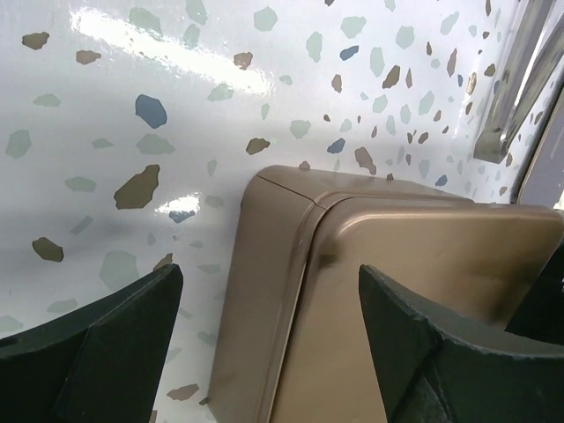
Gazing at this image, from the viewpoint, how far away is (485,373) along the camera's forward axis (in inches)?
2.20

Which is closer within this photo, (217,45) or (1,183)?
(1,183)

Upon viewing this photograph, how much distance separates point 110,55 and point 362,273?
135 mm

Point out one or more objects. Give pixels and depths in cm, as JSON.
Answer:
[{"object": "brown box", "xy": [344, 344], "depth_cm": 17.7}]

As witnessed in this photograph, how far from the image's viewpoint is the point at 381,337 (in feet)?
0.376

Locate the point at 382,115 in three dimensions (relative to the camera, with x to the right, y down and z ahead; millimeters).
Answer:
(68, -71, 246)

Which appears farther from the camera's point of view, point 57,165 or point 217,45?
point 217,45

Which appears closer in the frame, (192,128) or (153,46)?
(153,46)

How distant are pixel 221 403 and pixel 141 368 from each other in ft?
0.430

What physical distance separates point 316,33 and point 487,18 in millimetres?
187

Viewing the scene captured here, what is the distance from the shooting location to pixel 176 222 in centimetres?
17.8

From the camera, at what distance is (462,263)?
7.84 inches

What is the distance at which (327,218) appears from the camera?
0.476 feet

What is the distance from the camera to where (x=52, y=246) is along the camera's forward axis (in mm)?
148

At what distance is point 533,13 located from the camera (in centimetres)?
29.9

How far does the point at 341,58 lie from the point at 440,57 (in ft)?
0.344

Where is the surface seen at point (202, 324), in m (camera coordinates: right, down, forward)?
(-0.052, 0.068, 0.209)

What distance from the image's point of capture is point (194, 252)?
190mm
